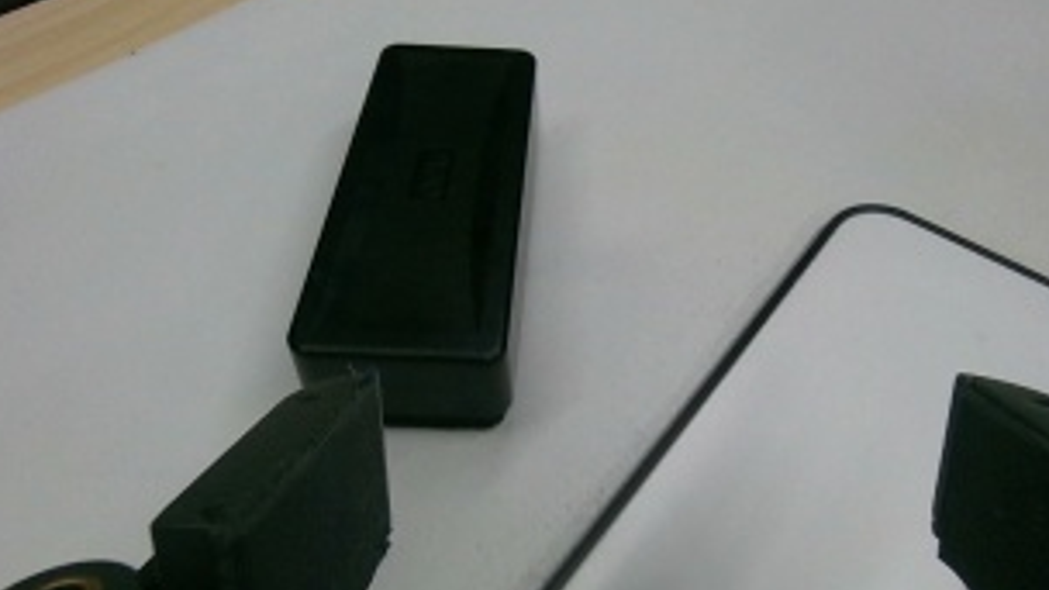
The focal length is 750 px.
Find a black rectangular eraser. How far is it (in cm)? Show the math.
Location: (405, 305)
Edges: (324, 226), (520, 242)
Size in the image = √((520 − 324)² + (242 − 226)²) = 197 px
Actual size ≈ 5.0 cm
Distance from the camera = focal length × actual size ÷ size in the image = 750 × 5.0 ÷ 197 = 19.0 cm
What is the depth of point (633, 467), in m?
0.186
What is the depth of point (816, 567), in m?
0.170
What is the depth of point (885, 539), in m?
0.175
